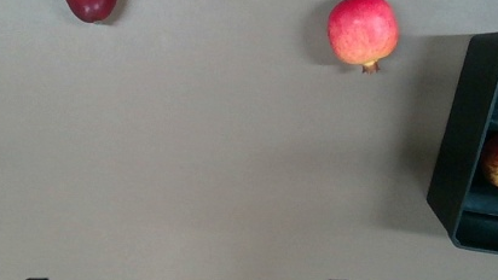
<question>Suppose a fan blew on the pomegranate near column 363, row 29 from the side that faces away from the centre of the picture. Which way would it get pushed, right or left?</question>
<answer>left</answer>
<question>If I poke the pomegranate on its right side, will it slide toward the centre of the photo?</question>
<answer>yes</answer>
